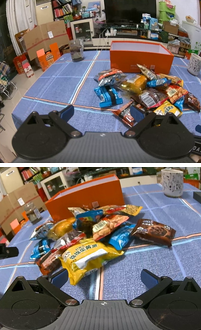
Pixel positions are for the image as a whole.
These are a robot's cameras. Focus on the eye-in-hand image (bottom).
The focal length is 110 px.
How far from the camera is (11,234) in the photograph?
4.445 ft

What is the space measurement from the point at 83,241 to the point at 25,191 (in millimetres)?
1795

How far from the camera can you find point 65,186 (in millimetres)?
1555

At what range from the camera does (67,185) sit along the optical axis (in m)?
1.53

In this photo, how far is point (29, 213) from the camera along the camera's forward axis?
1.673ft

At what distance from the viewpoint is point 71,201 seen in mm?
346

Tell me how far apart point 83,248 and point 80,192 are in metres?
0.21

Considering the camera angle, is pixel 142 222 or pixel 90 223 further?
pixel 90 223

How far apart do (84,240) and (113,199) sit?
20.1cm

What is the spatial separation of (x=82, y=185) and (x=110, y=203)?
0.21 meters

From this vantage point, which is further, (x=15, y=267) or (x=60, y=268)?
(x=15, y=267)

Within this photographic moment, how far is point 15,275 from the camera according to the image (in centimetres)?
27.6

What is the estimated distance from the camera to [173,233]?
0.681 ft

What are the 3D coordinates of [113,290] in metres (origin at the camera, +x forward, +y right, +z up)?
(0.174, 0.022, -0.069)

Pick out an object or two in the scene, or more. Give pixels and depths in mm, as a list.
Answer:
- yellow packet (86,257): 186 mm
- mug (172,183): 289 mm

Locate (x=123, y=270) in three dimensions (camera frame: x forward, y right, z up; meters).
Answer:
(0.194, 0.041, -0.040)

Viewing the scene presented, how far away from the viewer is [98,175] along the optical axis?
1419 mm
